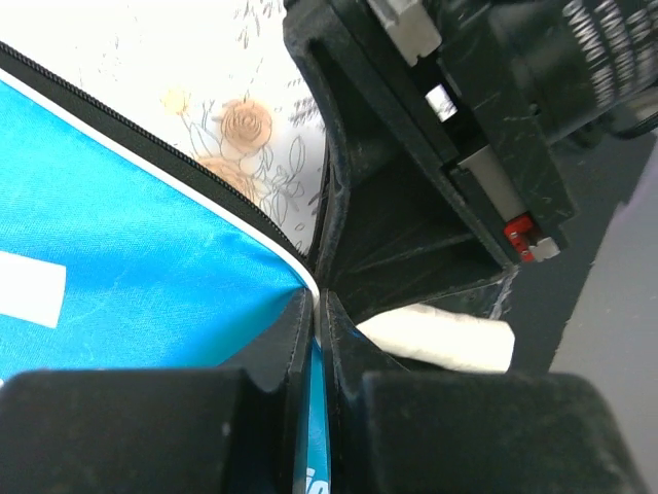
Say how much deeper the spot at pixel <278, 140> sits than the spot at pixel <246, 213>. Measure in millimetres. 85 mm
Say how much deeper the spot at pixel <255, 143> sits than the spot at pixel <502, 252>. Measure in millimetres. 91 mm
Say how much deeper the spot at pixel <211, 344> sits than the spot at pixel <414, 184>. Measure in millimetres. 22 mm
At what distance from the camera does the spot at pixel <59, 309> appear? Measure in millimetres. 136 mm
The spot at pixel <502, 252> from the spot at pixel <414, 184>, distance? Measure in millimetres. 34 mm
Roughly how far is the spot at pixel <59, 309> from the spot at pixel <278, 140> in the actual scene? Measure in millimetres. 132 mm
